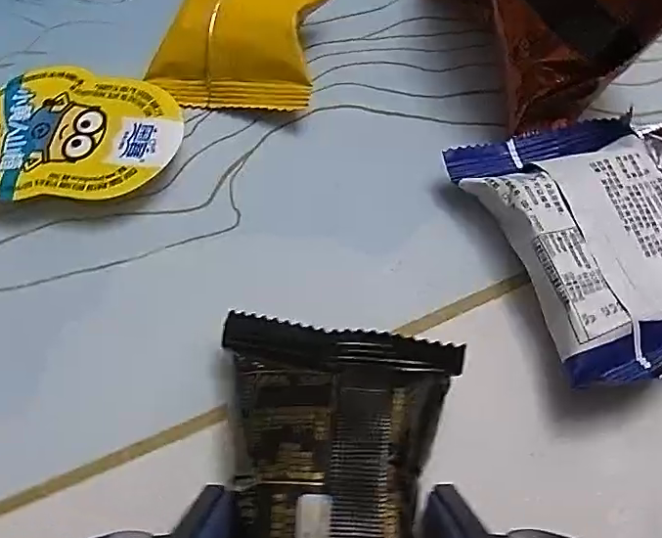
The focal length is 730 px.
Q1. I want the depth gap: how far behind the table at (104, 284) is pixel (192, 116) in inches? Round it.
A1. About 1 inch

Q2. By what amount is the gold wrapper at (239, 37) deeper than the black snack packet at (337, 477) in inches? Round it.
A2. About 3 inches

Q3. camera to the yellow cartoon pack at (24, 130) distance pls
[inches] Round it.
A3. About 8 inches

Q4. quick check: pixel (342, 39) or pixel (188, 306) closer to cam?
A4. Pixel (188, 306)

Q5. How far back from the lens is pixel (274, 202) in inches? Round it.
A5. About 8 inches

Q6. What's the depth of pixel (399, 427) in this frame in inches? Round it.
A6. About 6 inches

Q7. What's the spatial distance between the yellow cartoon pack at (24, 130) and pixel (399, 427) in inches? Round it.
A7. About 6 inches

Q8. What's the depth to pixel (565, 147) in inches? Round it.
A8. About 8 inches

